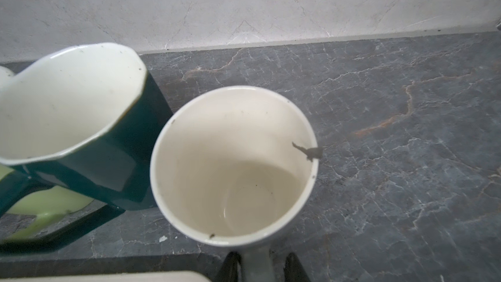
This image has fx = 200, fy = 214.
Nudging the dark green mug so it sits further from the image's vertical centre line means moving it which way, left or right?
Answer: left
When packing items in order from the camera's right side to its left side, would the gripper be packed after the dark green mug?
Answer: no
